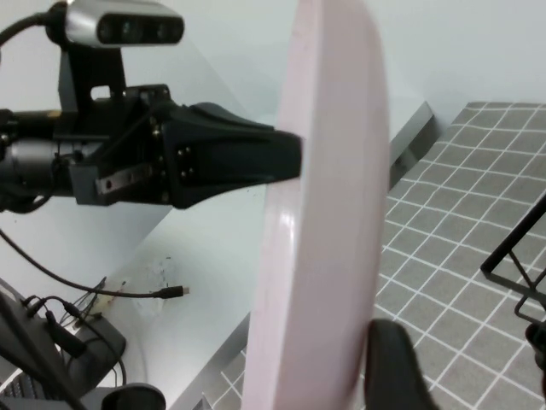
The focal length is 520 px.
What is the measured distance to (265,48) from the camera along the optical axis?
1145 mm

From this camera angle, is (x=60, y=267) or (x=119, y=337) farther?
(x=60, y=267)

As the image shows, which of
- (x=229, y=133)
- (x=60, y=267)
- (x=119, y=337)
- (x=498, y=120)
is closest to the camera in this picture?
(x=229, y=133)

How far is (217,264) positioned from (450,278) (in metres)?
0.510

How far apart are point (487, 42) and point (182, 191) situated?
1.882 feet

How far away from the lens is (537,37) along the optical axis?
0.625m

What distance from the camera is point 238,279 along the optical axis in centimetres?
91.7

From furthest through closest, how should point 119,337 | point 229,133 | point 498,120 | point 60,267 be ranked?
point 60,267
point 119,337
point 498,120
point 229,133

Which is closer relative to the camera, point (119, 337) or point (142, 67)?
point (119, 337)

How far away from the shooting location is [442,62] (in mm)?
800

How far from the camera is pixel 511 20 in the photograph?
0.634m

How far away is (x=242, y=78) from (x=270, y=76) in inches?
6.30

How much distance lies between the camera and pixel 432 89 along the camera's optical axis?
87.9cm

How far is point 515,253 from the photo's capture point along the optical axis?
0.565 meters

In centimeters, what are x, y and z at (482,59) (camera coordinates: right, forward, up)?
(29.4, 72.9, 21.9)

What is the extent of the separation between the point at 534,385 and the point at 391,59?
2.002ft

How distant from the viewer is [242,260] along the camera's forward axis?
3.126 ft

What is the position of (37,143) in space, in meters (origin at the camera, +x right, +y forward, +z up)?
(-0.140, 0.311, 0.044)

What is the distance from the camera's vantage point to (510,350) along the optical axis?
19.23 inches

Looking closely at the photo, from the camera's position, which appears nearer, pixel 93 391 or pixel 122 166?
pixel 122 166

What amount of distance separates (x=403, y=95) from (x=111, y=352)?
0.742 metres

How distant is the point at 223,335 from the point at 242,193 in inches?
16.43

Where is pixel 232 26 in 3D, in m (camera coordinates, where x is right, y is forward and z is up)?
(-0.089, 1.184, 0.431)
